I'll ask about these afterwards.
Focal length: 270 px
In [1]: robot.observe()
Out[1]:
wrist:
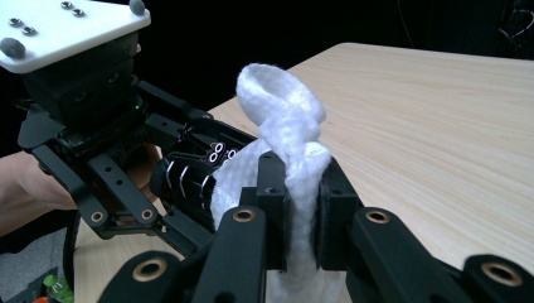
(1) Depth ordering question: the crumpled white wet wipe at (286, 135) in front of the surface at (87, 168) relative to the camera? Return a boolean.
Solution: True
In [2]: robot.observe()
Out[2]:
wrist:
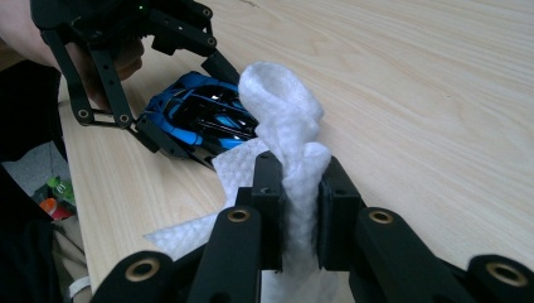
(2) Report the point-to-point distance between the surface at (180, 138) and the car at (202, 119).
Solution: The actual distance between the surface at (180, 138) and the car at (202, 119) is close to 2.0 cm.
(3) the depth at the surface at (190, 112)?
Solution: The camera sees the surface at (190, 112) at a depth of 20.0 cm.
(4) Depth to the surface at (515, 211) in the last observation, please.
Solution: From where the picture was taken, the surface at (515, 211) in the last observation is about 13.1 cm away.
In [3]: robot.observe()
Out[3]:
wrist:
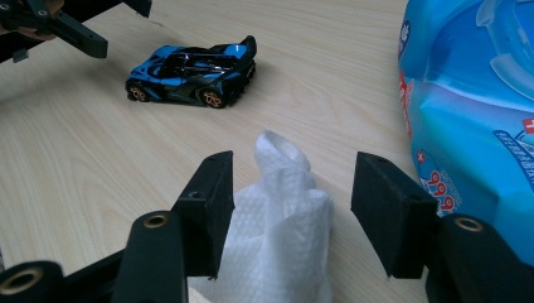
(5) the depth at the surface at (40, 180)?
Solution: The distance between the lens and the surface at (40, 180) is 23.6 cm.
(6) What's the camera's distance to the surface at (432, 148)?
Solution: From where the picture was taken, the surface at (432, 148) is about 13.6 cm away.
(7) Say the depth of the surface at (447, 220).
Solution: The camera depth at the surface at (447, 220) is 6.6 cm.
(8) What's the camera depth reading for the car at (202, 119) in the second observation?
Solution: The car at (202, 119) in the second observation appears at a camera distance of 19.8 cm.
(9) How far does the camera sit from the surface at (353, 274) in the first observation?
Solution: The surface at (353, 274) in the first observation has a depth from the camera of 7.0 cm.
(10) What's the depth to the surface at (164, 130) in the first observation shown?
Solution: In camera coordinates, the surface at (164, 130) in the first observation shown has a depth of 16.3 cm.
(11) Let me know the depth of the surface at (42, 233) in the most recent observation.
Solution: From where the picture was taken, the surface at (42, 233) in the most recent observation is about 19.9 cm away.
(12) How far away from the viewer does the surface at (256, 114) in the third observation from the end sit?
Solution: The distance between the lens and the surface at (256, 114) in the third observation from the end is 10.5 cm.
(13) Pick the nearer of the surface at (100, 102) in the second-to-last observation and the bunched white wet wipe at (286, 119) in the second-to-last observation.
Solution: Looking at the surface at (100, 102) in the second-to-last observation and the bunched white wet wipe at (286, 119) in the second-to-last observation, the camera sits closer to the bunched white wet wipe at (286, 119) in the second-to-last observation.
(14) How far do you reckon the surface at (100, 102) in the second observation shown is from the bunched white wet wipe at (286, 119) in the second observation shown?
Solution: The distance of the surface at (100, 102) in the second observation shown from the bunched white wet wipe at (286, 119) in the second observation shown is about 15.5 cm.
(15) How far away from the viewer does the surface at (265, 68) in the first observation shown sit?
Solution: The distance from the camera to the surface at (265, 68) in the first observation shown is 11.7 cm.
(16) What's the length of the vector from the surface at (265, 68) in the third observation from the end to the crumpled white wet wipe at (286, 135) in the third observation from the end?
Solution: The distance of the surface at (265, 68) in the third observation from the end from the crumpled white wet wipe at (286, 135) in the third observation from the end is about 3.8 cm.
